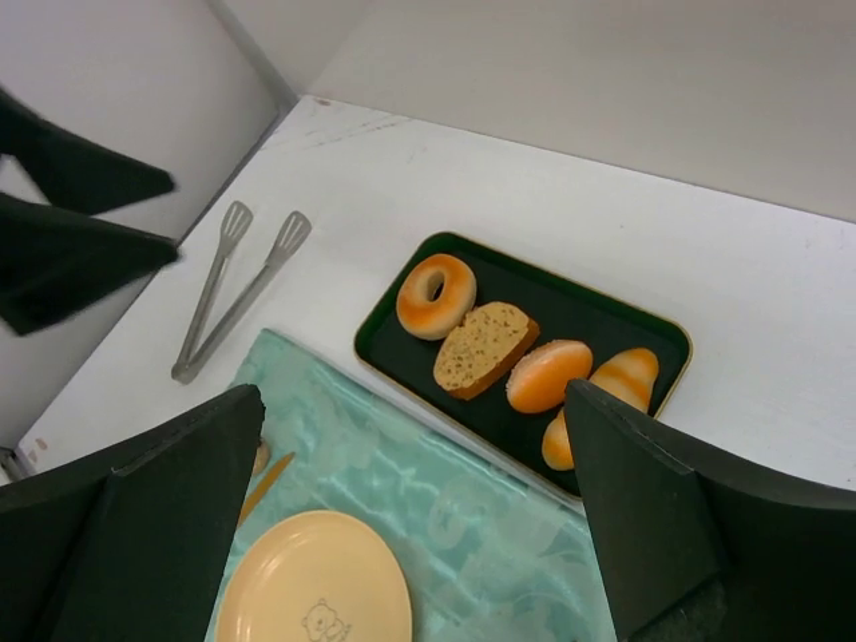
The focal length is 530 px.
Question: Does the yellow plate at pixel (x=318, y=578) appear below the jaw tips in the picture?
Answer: Yes.

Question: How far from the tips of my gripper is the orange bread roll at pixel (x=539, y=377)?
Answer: The Euclidean distance from the gripper fingertips to the orange bread roll at pixel (x=539, y=377) is 328 mm.

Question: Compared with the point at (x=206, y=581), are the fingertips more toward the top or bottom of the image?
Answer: The fingertips are nearer the top of the image than the point at (x=206, y=581).

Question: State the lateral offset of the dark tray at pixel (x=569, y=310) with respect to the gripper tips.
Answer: In the left-right direction, the dark tray at pixel (x=569, y=310) is displaced from the claw by 145 mm right.

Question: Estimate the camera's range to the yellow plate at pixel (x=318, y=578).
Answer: Measured from the camera, the yellow plate at pixel (x=318, y=578) is 494 mm away.

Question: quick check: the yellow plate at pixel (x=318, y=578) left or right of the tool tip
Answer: To reach the yellow plate at pixel (x=318, y=578), the hand has to go left.

